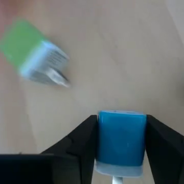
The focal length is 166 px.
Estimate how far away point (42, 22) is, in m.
0.152
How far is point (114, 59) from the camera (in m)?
0.132
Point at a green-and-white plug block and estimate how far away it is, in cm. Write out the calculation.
Position in the image: (33, 52)
Endpoints: (22, 76), (51, 42)
Size in the image = √((51 − 22)² + (76 − 42)²) = 45 px
True size ≈ 3.1 cm
Distance from the camera = focal length × true size ÷ size in the image = 166 × 3.1 ÷ 45 = 11.4 cm
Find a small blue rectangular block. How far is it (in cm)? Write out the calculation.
Position in the image: (121, 140)
Endpoints: (98, 145), (144, 149)
Size in the image = √((144 − 98)² + (149 − 145)²) = 46 px
True size ≈ 2.5 cm
Distance from the camera = focal length × true size ÷ size in the image = 166 × 2.5 ÷ 46 = 9.0 cm
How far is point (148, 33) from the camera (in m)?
0.127
